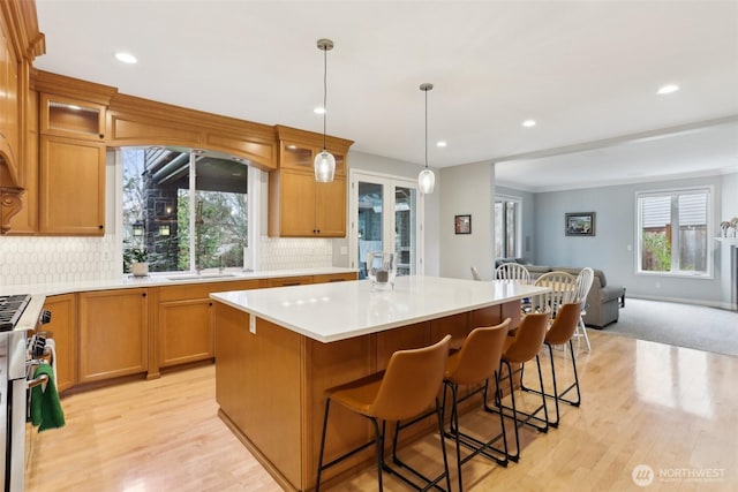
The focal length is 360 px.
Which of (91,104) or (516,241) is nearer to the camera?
(91,104)

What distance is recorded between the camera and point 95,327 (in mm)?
3014

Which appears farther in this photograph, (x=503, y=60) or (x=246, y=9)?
(x=503, y=60)

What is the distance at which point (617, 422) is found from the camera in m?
2.55

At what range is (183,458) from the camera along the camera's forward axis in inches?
83.8

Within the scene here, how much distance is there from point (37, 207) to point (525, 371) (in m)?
4.49

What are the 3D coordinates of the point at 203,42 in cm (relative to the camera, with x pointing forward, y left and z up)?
(243, 111, 136)

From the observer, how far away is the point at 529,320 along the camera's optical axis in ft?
7.27

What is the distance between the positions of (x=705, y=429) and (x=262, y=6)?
391 cm

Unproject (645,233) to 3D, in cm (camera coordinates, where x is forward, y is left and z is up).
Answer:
(808, -615, 28)

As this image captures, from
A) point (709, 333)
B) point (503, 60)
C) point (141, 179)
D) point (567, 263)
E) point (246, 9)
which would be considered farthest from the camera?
point (567, 263)

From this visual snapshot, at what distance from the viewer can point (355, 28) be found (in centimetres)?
226

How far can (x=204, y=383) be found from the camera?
323 centimetres

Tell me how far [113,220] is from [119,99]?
1.13 m

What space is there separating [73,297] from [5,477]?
6.06 feet

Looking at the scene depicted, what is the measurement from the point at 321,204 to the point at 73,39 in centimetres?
275

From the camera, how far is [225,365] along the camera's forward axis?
8.16 feet

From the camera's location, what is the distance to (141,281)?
331 centimetres

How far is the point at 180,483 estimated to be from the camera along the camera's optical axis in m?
1.90

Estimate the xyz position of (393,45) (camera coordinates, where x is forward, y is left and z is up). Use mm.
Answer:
(2449, -167, 1355)

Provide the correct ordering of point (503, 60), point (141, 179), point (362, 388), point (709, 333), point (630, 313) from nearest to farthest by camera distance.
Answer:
point (362, 388) → point (503, 60) → point (141, 179) → point (709, 333) → point (630, 313)

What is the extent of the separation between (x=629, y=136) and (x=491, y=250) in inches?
91.8

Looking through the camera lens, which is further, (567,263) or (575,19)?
(567,263)
